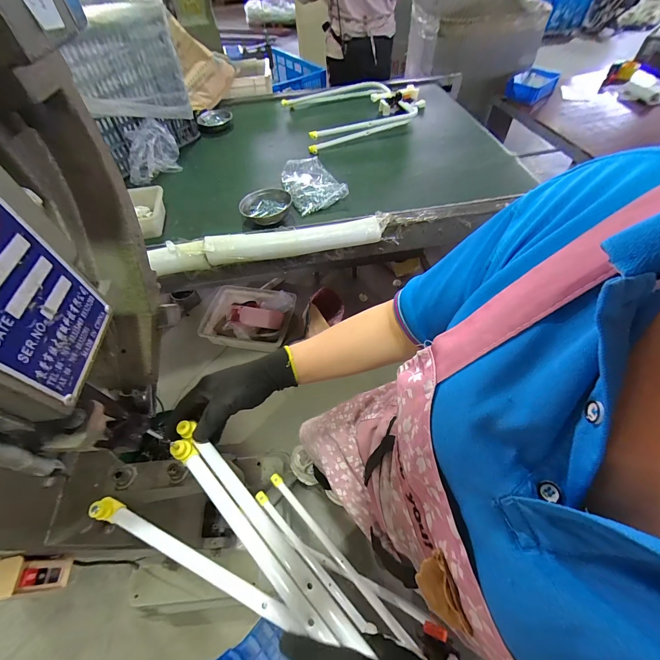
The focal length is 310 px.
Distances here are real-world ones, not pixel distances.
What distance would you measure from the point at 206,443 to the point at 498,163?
1.267 m

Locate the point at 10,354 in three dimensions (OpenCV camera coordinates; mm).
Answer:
(-145, 11, 139)

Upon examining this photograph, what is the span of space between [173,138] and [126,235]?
3.965 feet

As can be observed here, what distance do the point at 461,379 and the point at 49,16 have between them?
305 millimetres

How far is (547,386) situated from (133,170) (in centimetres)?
133.7

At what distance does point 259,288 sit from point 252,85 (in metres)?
1.057

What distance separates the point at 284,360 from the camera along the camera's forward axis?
1.297ft

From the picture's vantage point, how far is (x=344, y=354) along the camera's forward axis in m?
0.396

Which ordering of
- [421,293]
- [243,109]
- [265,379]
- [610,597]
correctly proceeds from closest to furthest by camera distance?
[610,597] < [421,293] < [265,379] < [243,109]

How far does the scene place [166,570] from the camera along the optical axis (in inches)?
41.10

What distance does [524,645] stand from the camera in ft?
0.525

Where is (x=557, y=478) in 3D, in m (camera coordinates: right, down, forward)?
(0.127, 0.082, 0.170)

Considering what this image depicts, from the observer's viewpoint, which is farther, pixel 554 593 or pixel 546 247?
pixel 546 247

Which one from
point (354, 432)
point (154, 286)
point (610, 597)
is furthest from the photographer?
point (354, 432)

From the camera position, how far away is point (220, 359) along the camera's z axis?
165.3 cm

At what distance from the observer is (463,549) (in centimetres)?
19.2

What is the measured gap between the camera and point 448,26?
68.87 inches

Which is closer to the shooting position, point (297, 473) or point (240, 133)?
point (297, 473)

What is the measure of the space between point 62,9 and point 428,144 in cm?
130.4

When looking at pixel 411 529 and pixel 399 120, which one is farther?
pixel 399 120

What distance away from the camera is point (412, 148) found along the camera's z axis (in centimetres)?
120.8

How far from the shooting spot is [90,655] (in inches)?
39.55

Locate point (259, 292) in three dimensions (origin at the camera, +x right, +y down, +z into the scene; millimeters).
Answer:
(-430, -229, 1867)
